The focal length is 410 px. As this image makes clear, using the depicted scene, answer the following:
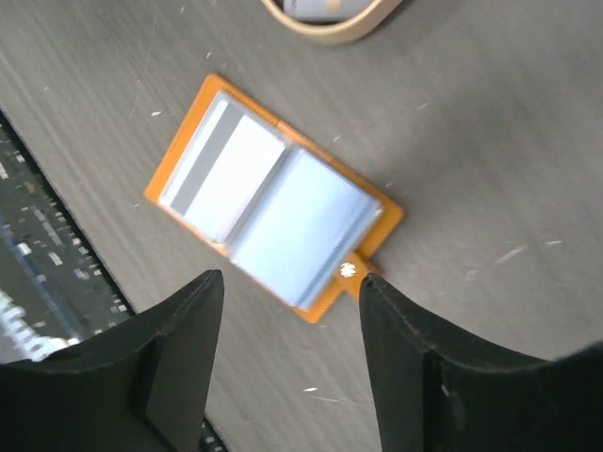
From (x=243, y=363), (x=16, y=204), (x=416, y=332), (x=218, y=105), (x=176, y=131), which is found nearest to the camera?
(x=416, y=332)

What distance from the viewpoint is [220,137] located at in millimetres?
274

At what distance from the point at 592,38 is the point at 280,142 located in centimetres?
18.2

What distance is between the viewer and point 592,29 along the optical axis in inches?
8.59

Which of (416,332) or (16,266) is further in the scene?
(16,266)

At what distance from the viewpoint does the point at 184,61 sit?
0.28m

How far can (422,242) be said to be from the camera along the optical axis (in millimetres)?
263

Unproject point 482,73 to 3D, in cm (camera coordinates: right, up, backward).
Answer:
(10.4, 8.8, -23.6)

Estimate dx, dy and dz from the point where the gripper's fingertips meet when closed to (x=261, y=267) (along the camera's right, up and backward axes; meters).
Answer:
(-0.023, -0.009, -0.134)

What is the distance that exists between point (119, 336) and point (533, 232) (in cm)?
24.0

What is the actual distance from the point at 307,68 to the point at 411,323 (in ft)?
0.68

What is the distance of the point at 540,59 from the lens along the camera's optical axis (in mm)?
227

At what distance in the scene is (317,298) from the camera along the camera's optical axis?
28.5cm

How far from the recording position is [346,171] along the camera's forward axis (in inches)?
10.46

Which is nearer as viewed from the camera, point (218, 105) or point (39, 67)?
point (218, 105)

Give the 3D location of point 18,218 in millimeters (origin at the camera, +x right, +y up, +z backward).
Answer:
(-244, 6, -345)

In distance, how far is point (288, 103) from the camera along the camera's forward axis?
0.878 feet

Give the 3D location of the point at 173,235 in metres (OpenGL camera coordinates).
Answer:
(-0.097, -0.008, -0.310)

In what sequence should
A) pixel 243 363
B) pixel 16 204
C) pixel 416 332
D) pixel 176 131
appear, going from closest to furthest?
pixel 416 332 → pixel 176 131 → pixel 243 363 → pixel 16 204

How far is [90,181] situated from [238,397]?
0.21 metres

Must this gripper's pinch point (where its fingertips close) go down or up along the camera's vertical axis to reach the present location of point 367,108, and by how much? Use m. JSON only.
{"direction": "up", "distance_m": 0.093}

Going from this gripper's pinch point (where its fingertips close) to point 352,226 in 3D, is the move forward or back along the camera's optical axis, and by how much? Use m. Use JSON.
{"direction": "forward", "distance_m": 0.109}

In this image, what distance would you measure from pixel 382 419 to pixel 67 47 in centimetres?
33.1

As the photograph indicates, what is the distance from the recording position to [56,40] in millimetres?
303

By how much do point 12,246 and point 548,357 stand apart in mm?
426

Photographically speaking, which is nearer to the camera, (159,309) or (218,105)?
(159,309)

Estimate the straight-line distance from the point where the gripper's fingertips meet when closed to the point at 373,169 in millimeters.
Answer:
136
